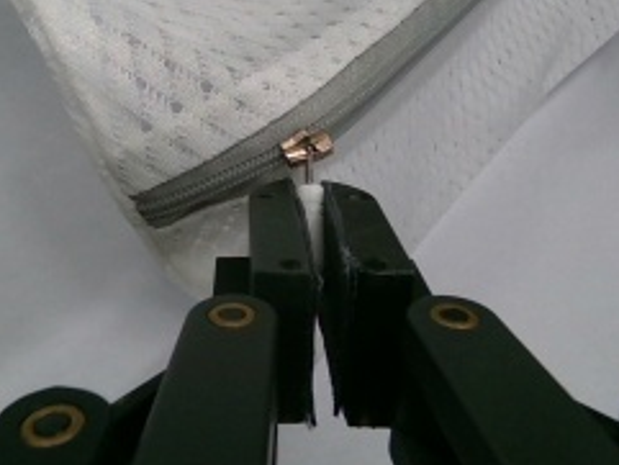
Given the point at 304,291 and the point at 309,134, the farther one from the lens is the point at 309,134.
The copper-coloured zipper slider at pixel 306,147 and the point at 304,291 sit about 2.2 inches from each other.
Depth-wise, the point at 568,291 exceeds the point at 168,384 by 6.4 inches.
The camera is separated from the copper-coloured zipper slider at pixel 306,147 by 5.1 inches.
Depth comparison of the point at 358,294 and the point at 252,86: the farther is the point at 252,86.
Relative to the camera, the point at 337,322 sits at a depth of 3.4 inches.
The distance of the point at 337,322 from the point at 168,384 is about 1.3 inches.
